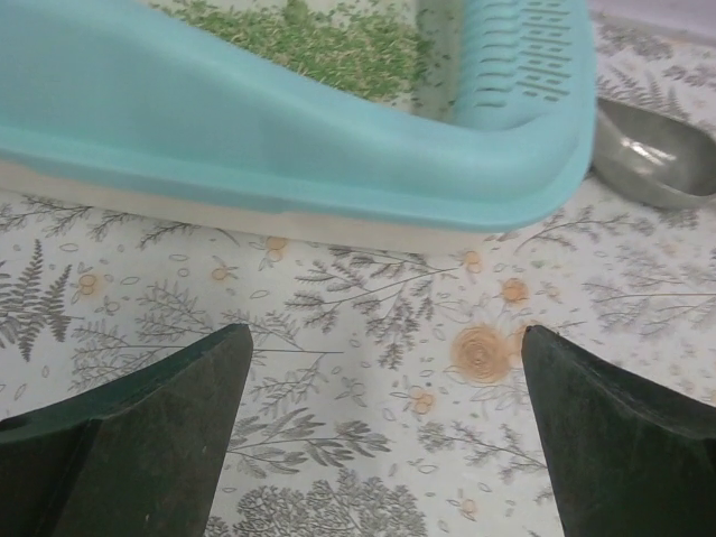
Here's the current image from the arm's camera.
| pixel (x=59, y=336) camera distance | 0.293 metres |
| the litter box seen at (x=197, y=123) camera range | 0.225 metres |
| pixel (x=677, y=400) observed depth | 0.084 metres |
